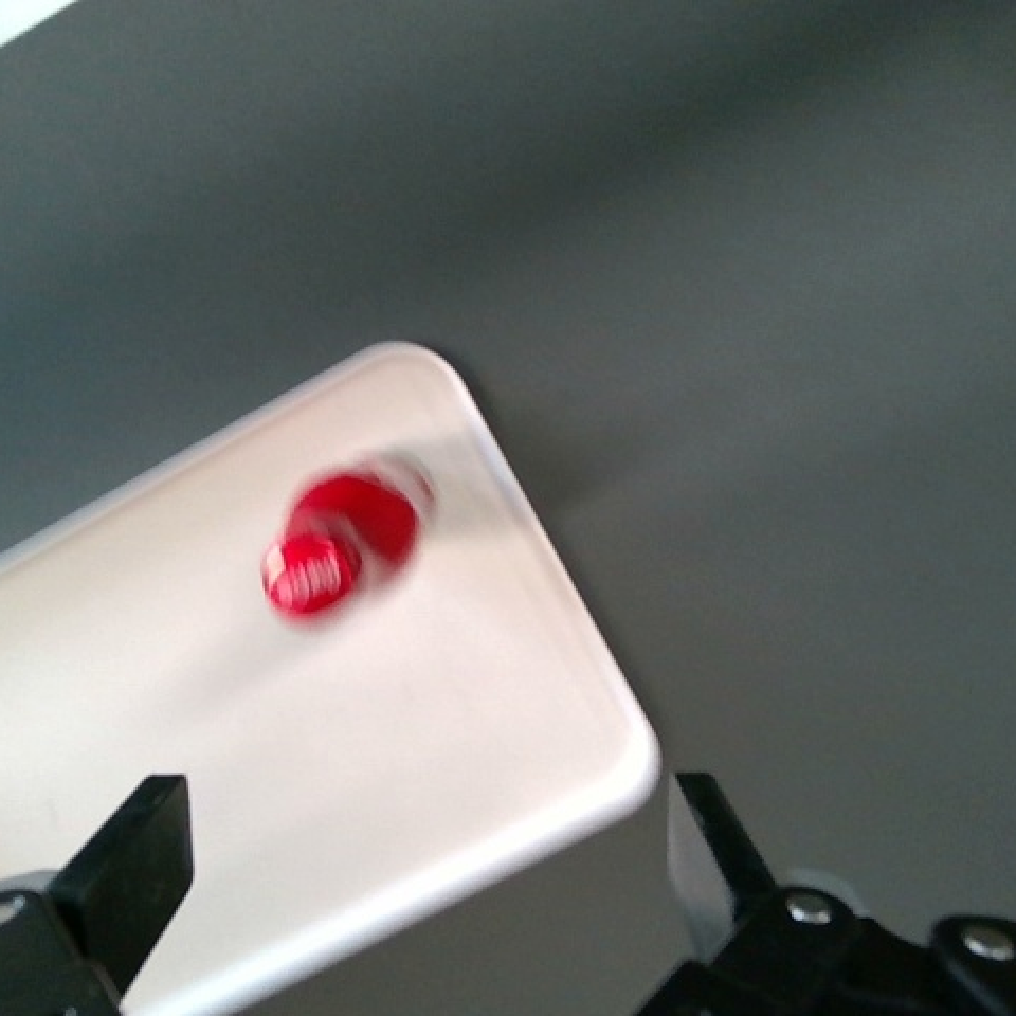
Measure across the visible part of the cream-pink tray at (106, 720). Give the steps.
Real size ≈ 26.5 cm
Edges: (111, 494), (358, 949)
Size in pixels = √((358 - 111)² + (949 - 494)²) = 518 px
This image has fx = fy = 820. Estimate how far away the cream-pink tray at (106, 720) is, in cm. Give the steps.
Distance from the camera = focal length · real size / size in pixels = 820 · 26.5 / 518 = 41.9 cm
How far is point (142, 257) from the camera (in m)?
0.388
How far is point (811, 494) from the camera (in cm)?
39.8
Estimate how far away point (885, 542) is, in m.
0.400
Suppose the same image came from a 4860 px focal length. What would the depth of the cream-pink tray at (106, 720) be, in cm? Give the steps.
Distance from the camera = focal length · real size / size in pixels = 4860 · 26.5 / 518 = 248.6 cm
